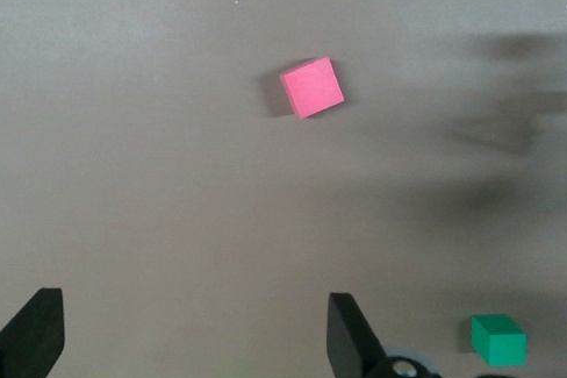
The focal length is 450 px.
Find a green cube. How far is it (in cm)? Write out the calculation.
Location: (497, 340)
Edges: (499, 314), (499, 366)
Apparent span = 366 - 314 = 52 px
True span ≈ 7.0 cm
Distance from the camera = focal length · true span / apparent span = 450 · 7.0 / 52 = 60.6 cm
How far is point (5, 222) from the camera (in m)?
0.66
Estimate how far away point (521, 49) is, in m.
0.59
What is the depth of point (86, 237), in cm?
65.7
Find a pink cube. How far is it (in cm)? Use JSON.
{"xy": [310, 86], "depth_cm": 56.2}
